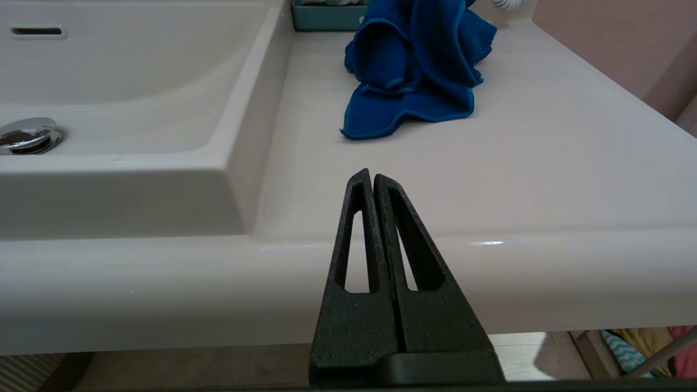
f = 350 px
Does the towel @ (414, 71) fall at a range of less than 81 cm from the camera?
Yes
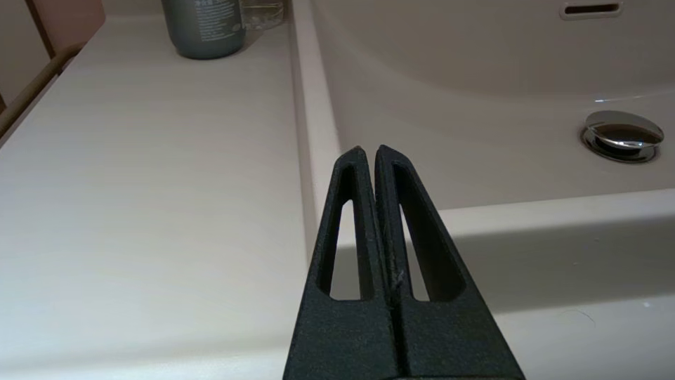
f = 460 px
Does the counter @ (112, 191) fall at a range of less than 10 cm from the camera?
No
